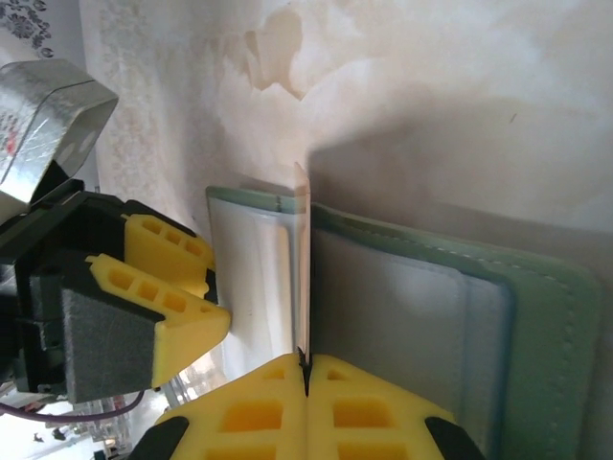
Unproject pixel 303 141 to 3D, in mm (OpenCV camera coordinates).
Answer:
(-1, -31, 126)

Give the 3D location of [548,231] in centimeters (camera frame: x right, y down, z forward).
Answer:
(4.4, 0.0, 6.8)

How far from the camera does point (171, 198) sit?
269mm

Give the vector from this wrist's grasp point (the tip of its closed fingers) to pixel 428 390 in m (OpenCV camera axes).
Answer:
(0.030, 0.004, 0.001)

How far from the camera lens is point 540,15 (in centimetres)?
6.3

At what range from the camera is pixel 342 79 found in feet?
0.346

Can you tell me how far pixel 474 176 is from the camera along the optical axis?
0.078m

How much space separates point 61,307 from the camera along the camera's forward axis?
0.139 m

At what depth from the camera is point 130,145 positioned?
36.0 centimetres

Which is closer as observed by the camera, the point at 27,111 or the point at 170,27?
the point at 27,111

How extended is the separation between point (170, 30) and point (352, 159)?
17.2cm

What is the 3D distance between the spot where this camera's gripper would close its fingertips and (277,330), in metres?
0.050

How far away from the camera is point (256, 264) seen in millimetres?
149

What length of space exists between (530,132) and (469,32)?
0.024m

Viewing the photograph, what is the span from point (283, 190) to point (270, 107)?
0.101 feet

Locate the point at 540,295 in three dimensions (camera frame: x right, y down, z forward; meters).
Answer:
(0.044, 0.011, 0.070)

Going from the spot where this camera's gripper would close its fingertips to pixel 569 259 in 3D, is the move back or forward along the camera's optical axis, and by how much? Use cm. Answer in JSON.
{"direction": "back", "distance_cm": 2.8}

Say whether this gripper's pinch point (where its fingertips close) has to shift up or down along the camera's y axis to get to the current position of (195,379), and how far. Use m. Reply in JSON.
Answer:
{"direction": "down", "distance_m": 0.077}

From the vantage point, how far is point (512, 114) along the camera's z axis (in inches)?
2.73

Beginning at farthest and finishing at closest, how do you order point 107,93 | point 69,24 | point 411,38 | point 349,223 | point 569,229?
point 69,24 > point 107,93 > point 349,223 > point 411,38 > point 569,229

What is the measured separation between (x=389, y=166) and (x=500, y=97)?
0.031m

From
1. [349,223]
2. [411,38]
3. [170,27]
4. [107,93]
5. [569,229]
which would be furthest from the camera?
[170,27]

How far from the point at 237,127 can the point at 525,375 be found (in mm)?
139

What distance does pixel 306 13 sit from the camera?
0.373ft

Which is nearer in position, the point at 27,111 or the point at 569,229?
the point at 569,229

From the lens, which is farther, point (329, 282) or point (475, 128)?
point (329, 282)

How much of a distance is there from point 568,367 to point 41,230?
0.572 ft
